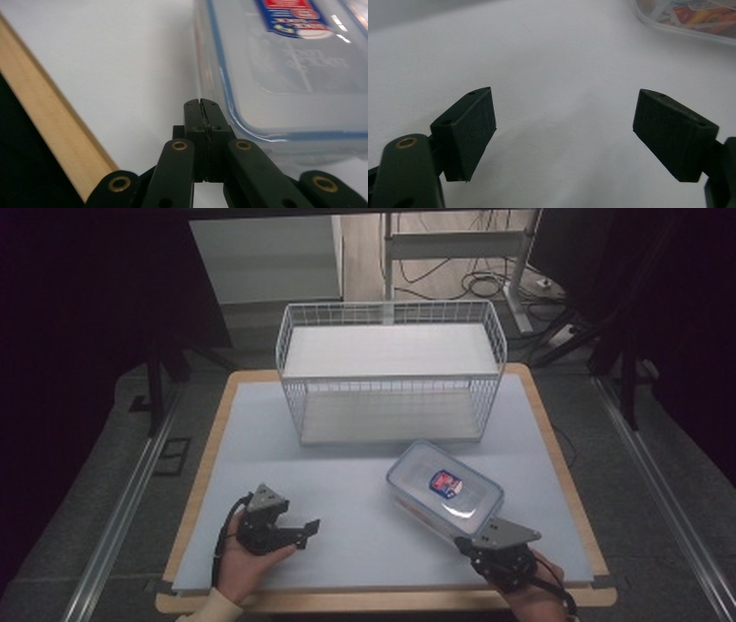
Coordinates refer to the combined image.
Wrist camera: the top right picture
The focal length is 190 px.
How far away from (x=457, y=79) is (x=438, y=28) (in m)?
0.056

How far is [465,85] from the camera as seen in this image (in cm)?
13.7

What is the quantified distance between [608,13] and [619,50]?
0.186ft

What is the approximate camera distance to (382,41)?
0.142 meters

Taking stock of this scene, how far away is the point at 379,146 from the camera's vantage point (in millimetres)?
107

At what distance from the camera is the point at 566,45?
0.576ft

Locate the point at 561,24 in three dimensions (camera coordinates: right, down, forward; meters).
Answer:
(0.009, -0.080, 0.188)

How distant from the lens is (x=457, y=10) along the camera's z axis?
0.172 m

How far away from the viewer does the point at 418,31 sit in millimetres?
152

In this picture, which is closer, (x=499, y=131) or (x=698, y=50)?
(x=499, y=131)

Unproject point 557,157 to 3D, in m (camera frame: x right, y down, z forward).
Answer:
(0.004, 0.035, 0.123)

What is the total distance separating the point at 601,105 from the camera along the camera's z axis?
15.0cm

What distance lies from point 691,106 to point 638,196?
0.101 metres

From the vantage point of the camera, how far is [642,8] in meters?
0.215

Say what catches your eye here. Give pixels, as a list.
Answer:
- box [688, 17]

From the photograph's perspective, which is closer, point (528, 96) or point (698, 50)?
point (528, 96)

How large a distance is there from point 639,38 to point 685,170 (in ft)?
0.538

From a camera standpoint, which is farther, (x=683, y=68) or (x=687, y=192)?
(x=683, y=68)
